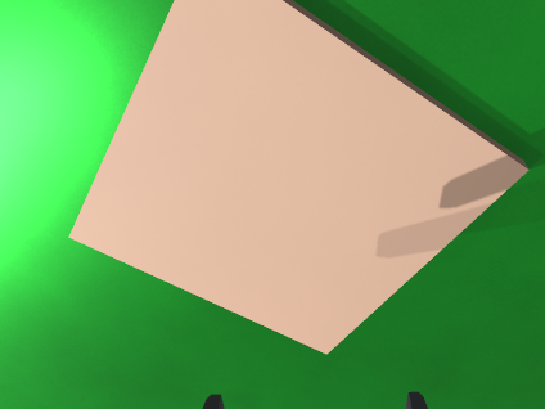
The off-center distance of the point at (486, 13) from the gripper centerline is 42 mm to the right.
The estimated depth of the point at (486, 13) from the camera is 120 mm.
